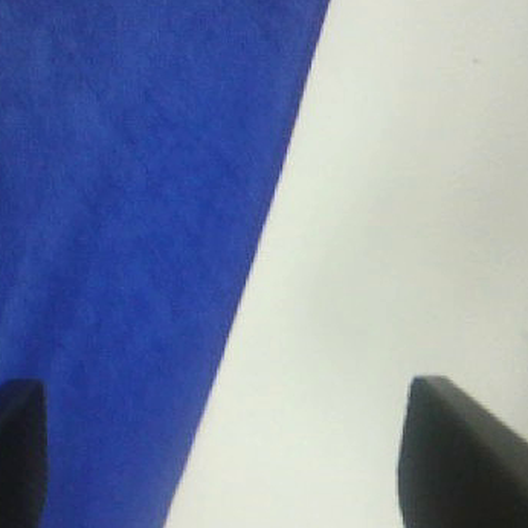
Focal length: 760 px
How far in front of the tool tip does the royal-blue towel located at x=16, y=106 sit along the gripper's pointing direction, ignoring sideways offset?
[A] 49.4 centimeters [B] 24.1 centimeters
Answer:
[B] 24.1 centimeters
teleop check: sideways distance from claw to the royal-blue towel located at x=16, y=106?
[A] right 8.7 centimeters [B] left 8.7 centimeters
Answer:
[B] left 8.7 centimeters
